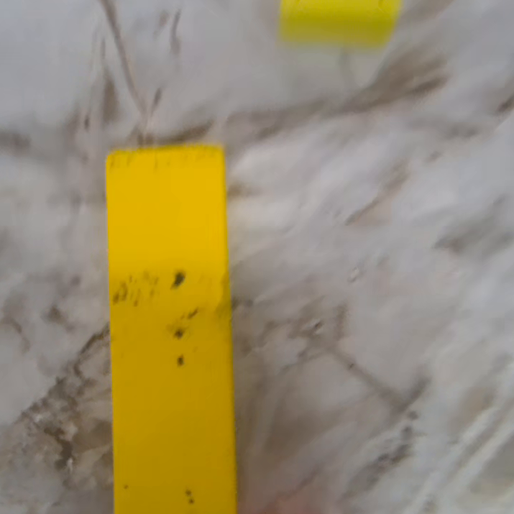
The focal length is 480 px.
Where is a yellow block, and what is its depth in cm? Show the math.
Position in the image: (168, 217)
Edges: (111, 344), (231, 341)
Size in the image = √((231 − 111)² + (344 − 341)²) = 120 px
Physical size ≈ 3.0 cm
Depth = focal length × physical size ÷ size in the image = 480 × 3.0 ÷ 120 = 12.0 cm
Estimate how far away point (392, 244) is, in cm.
13.4
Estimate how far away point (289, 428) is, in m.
0.13
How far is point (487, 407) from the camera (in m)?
0.13
